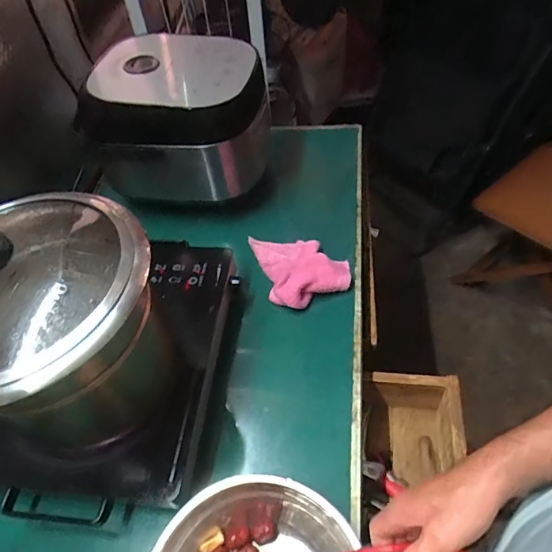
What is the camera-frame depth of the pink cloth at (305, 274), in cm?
76.7
